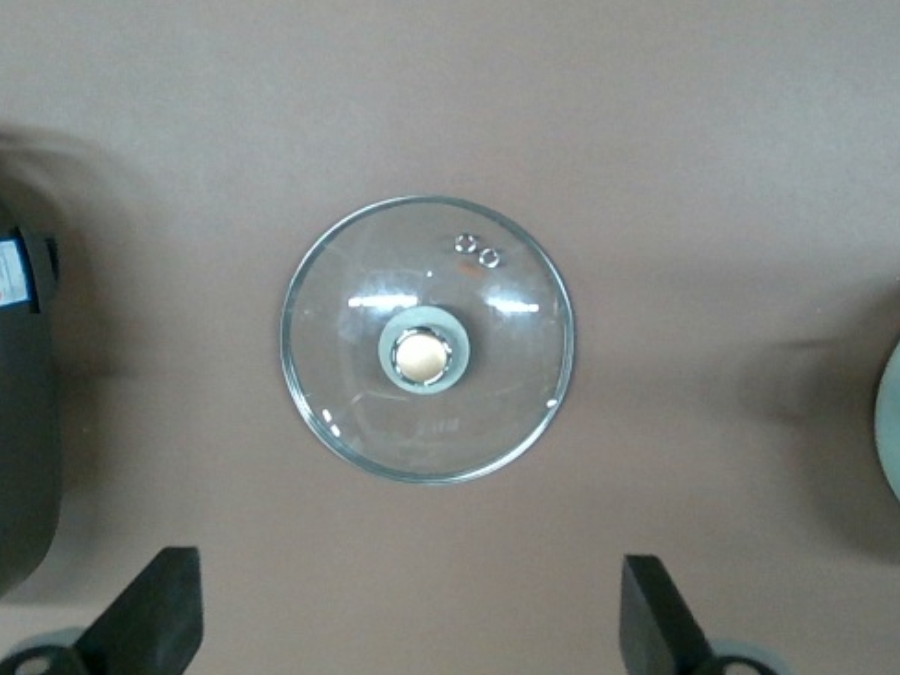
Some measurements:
Operator: Need depth of the lid at (x=426, y=338) from the camera. Answer in mm.
Robot: Somewhere near 537 millimeters.
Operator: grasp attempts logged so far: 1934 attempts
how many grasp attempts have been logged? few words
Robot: 1934 attempts
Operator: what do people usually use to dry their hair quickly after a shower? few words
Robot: a hair dryer
Operator: Looking at the lid at (x=426, y=338), how wide is it, in mm?
Robot: I'd put it at 239 millimeters.
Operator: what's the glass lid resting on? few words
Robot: a plain brownish surface
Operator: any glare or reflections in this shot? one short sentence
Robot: Yes, there are bright light reflections on the glass.
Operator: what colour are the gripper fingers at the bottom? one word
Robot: Black
